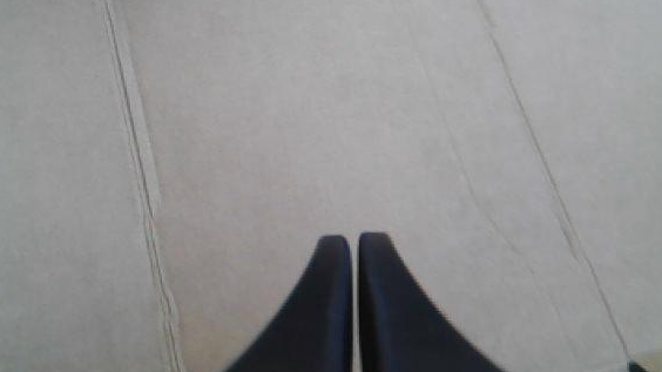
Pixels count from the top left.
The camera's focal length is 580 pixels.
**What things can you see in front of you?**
I can see my two dark gripper fingers and a pale, creased surface that looks like cardboard or paper.

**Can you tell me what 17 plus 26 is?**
43

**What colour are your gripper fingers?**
Dark, nearly black

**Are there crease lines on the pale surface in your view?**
Yes, several crease lines run along the pale surface.

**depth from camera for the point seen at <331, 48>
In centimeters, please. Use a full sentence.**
The depth of the point seen at <331, 48> is 28.9 cm.

